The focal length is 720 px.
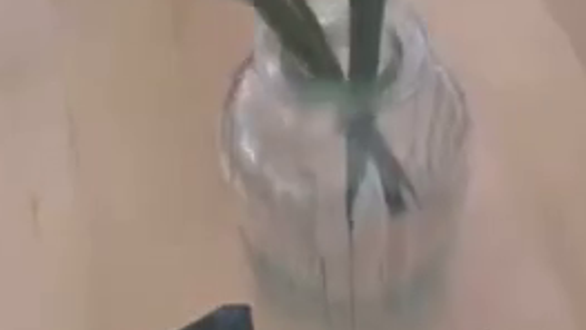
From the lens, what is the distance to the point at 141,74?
0.924 feet

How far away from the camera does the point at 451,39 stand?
281 millimetres

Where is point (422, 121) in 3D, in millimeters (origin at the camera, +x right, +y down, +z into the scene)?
(29, -10, 158)

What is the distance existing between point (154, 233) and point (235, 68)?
74mm

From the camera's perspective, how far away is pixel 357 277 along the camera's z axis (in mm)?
188

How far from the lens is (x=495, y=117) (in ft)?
0.844

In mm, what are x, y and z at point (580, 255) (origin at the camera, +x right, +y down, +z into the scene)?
(93, 29, 223)

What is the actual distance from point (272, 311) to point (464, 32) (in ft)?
0.446

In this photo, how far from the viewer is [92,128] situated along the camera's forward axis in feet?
0.882

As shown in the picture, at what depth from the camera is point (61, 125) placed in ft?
0.887

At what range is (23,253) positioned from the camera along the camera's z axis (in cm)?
24.2

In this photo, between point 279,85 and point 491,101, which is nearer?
point 279,85

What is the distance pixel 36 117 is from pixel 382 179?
0.523ft

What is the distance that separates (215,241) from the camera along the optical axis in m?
0.238

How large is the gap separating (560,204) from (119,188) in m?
0.149

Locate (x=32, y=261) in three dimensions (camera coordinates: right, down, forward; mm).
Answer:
(-81, 31, 239)

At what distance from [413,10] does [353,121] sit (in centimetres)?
15.3

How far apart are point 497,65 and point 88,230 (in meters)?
0.158

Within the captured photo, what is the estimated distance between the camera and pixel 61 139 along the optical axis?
0.267 metres
